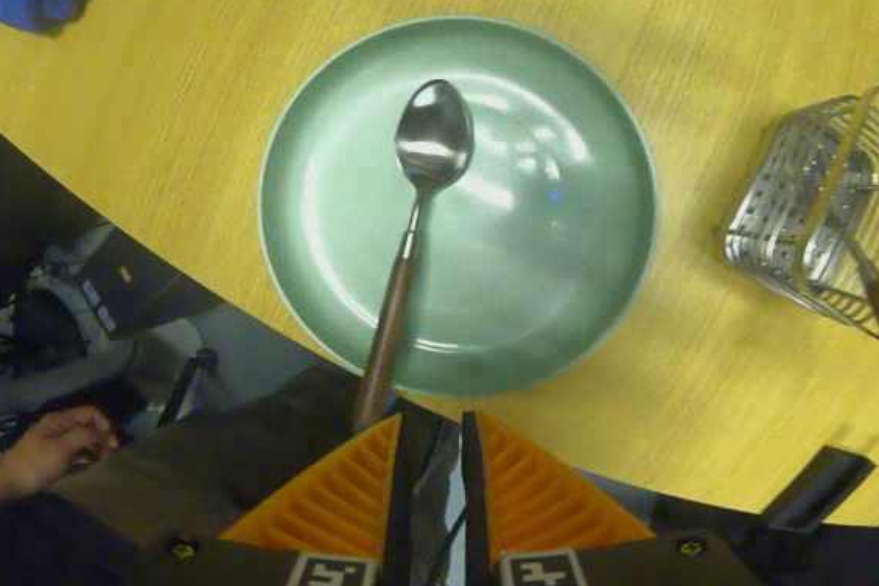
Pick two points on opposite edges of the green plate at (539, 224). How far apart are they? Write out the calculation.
Actual span ≈ 20.5 cm
Opposite edges: (260, 206), (655, 206)
Span in pixels = 655 − 260 = 395 px
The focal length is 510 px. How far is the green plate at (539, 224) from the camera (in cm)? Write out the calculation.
Distance from the camera = focal length × actual span ÷ span in pixels = 510 × 20.5 ÷ 395 = 26.5 cm
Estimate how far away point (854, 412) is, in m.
0.238
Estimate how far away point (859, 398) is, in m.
0.237
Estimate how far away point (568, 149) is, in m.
0.258
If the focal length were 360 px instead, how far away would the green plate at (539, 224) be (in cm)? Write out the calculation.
Distance from the camera = focal length × actual span ÷ span in pixels = 360 × 20.5 ÷ 395 = 18.7 cm
